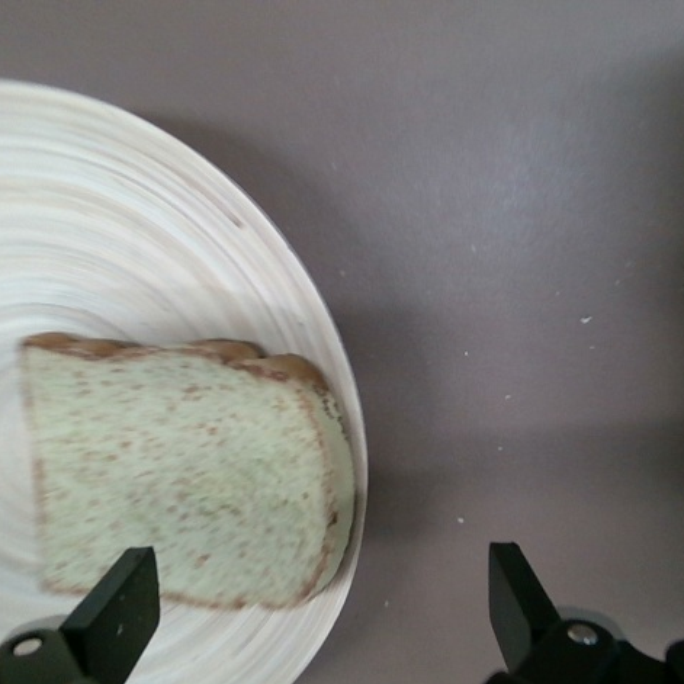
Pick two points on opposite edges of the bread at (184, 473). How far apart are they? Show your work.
True span ≈ 10.9 cm
Edges: (180, 598), (190, 343)
Span in the image = √((190 − 180)² + (598 − 343)²) = 255 px
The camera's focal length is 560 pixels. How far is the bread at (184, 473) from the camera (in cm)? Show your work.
Depth = focal length × true span ÷ span in the image = 560 × 10.9 ÷ 255 = 23.9 cm
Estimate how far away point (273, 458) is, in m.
0.219
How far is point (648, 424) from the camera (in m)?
0.254
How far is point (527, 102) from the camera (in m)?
0.239
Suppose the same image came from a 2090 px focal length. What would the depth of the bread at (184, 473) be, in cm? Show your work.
Depth = focal length × true span ÷ span in the image = 2090 × 10.9 ÷ 255 = 89.3 cm
